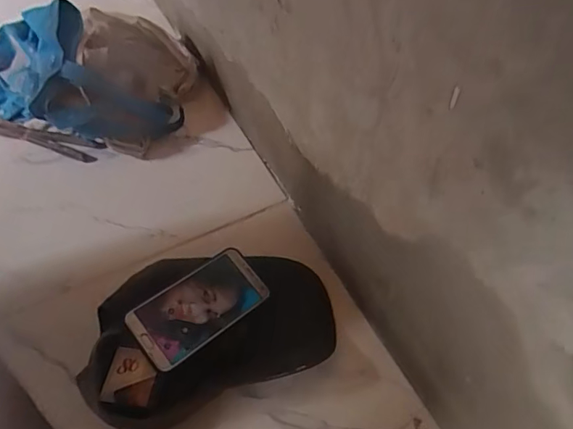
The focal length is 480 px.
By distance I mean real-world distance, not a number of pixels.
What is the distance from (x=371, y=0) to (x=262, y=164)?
42.4cm

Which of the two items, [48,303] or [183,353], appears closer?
[183,353]

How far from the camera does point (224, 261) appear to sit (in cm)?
55.1

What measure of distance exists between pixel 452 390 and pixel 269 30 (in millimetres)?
383

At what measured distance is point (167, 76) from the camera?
77.8 cm

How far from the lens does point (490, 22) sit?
0.702 feet

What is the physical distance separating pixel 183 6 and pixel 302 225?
43.5 centimetres

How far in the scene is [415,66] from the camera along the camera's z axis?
27.7 cm

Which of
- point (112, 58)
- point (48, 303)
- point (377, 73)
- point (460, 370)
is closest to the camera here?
point (377, 73)

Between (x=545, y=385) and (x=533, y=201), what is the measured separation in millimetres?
123

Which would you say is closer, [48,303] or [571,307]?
[571,307]

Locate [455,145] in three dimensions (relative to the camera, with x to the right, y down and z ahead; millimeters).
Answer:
(97, -40, 272)

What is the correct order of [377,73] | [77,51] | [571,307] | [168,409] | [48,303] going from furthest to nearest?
1. [77,51]
2. [48,303]
3. [168,409]
4. [377,73]
5. [571,307]

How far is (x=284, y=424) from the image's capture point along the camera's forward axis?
0.471 metres

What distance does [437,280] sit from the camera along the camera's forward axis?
1.182ft

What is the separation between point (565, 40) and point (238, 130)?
0.591 m

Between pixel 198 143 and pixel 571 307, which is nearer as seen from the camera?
pixel 571 307

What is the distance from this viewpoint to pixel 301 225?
623mm

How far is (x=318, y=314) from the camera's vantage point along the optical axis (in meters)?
0.534

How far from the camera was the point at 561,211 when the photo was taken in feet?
0.723

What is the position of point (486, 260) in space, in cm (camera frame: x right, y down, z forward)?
(12.2, 2.8, 28.9)

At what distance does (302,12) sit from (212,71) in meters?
0.442

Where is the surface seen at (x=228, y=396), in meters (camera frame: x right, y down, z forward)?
(-0.060, 0.186, 0.485)
